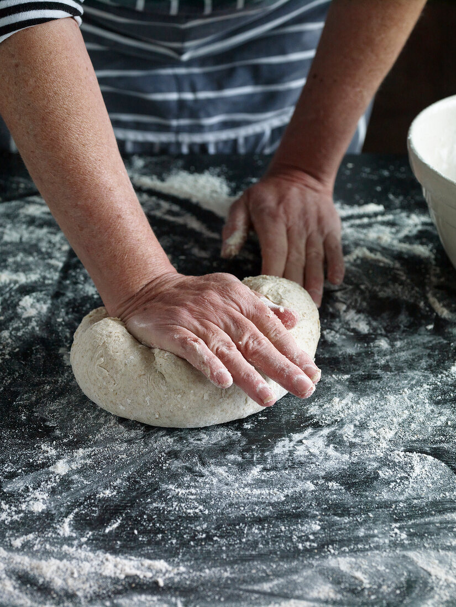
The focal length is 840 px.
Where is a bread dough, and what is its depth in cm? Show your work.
Position in the image: (168, 372)
Endpoints: (80, 387), (318, 338)
Span in the image = sqrt((318 - 80)**2 + (387 - 338)**2) = 243 px
Actual span ~ 23.0 cm
Depth = focal length * actual span / span in the image = 840 * 23.0 / 243 = 79.5 cm
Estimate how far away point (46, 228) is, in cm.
108.3
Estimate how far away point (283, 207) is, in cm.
106.5
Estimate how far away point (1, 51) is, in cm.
78.7
